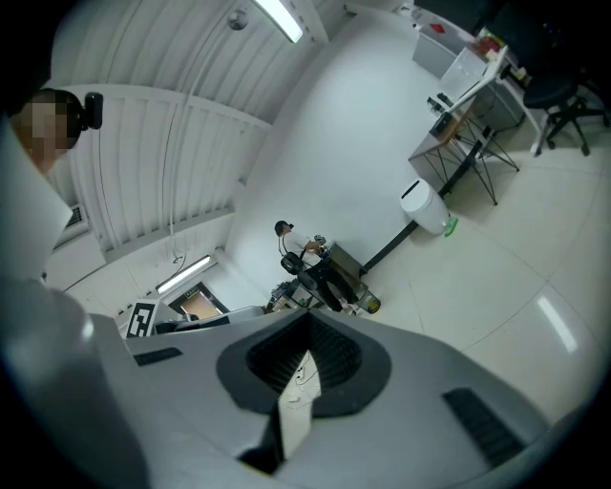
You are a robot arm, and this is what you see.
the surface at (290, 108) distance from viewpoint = 1.76m
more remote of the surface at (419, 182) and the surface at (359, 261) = the surface at (359, 261)
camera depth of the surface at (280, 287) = 2.84m
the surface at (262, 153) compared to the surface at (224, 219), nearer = the surface at (262, 153)
